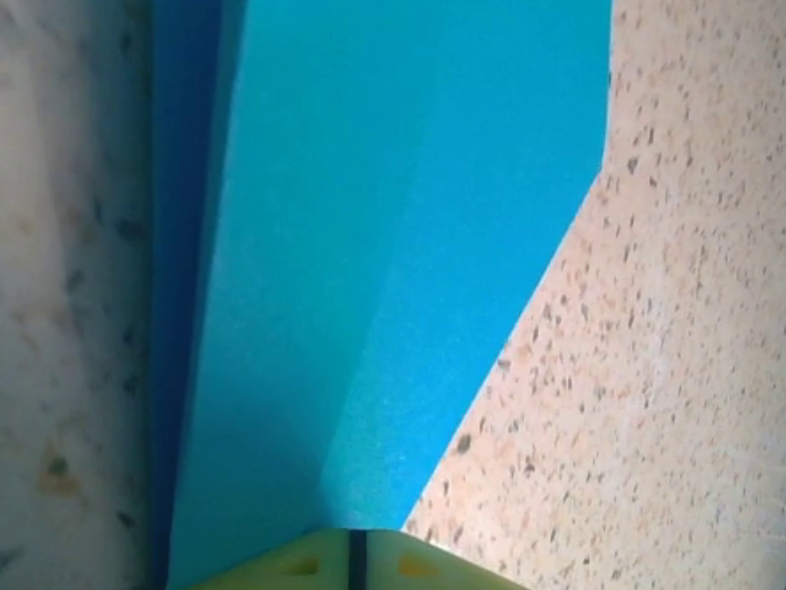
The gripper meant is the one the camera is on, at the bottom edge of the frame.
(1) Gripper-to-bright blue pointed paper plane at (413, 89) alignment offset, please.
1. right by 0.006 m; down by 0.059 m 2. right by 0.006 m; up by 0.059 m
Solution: 2
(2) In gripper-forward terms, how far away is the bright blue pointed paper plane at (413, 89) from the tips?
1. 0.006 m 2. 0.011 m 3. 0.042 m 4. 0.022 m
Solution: 4
